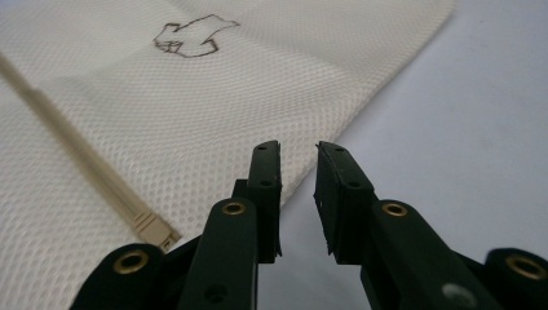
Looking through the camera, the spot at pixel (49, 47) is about 23.1 cm away.
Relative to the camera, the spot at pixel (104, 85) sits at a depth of 19.1 cm.
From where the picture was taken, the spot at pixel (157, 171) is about 13.7 cm away.
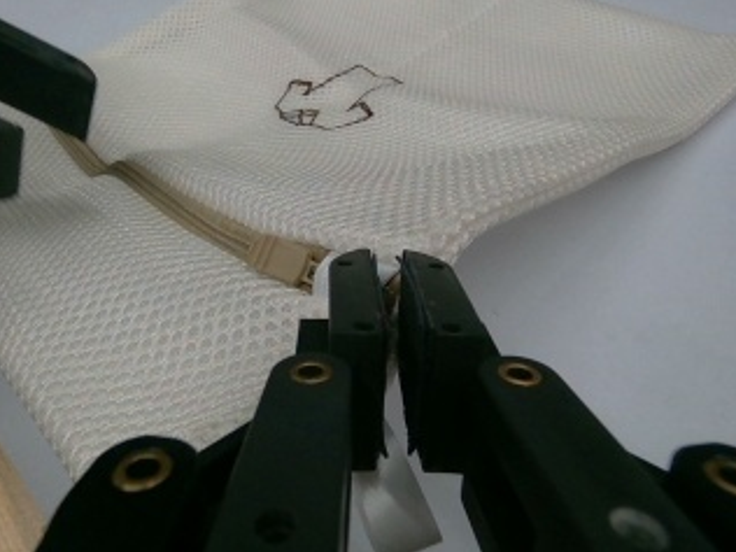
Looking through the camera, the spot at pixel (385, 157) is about 21.2 cm away.
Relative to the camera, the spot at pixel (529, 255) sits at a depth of 20.3 cm.
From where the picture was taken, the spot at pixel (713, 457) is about 6.0 cm away.
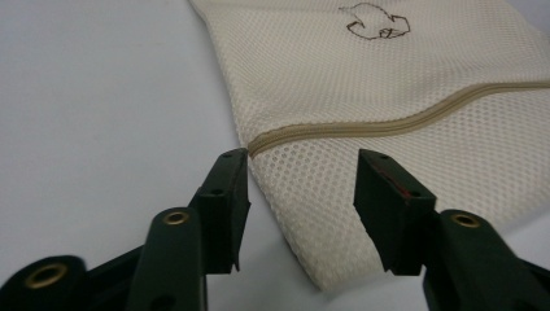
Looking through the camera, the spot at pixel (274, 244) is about 13.9 cm away.
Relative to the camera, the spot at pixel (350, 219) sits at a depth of 13.9 cm.
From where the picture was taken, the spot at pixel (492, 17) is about 29.4 cm away.
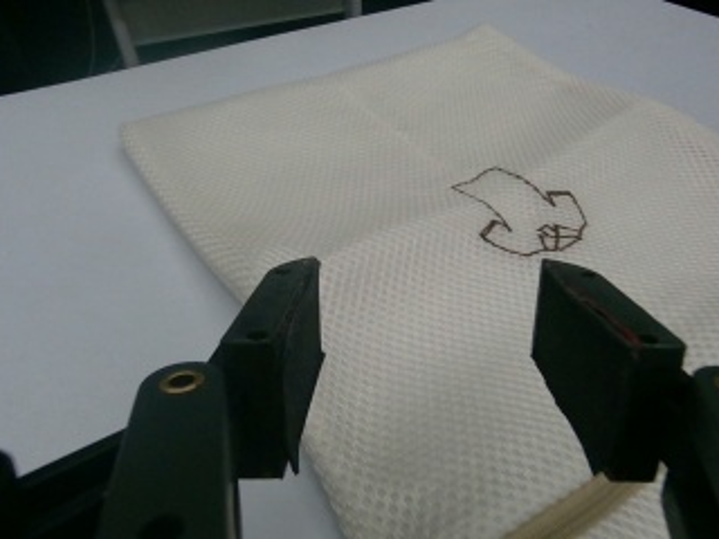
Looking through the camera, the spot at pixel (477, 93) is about 34.1 cm away.
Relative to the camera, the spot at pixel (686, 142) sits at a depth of 29.8 cm.
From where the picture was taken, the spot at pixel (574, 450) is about 16.2 cm away.
